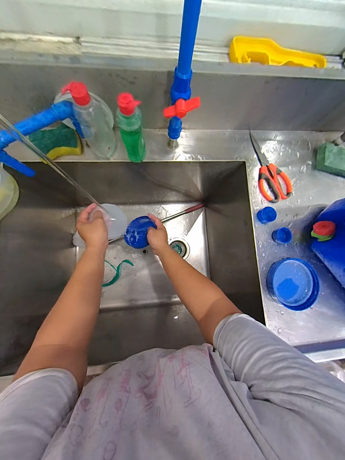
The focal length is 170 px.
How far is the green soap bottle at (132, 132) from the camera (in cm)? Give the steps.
Endpoints: (126, 92), (133, 162)
Real size ≈ 14.8 cm
Size in the image = √((133 - 126)² + (162 - 92)²) = 70 px
Depth = focal length × real size / size in the image = 170 × 14.8 / 70 = 35.9 cm
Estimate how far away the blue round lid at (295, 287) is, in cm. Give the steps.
Endpoints: (266, 284), (319, 284)
Real size ≈ 13.2 cm
Size in the image = 319 - 266 = 53 px
Depth = focal length × real size / size in the image = 170 × 13.2 / 53 = 42.3 cm
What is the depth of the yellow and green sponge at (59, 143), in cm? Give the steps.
Endpoints: (37, 147), (77, 133)
Real size ≈ 10.0 cm
Size in the image = √((77 - 37)² + (147 - 133)²) = 42 px
Depth = focal length × real size / size in the image = 170 × 10.0 / 42 = 40.5 cm
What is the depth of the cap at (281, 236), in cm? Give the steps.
Endpoints: (271, 235), (292, 235)
Real size ≈ 5.3 cm
Size in the image = 292 - 271 = 21 px
Depth = focal length × real size / size in the image = 170 × 5.3 / 21 = 42.9 cm
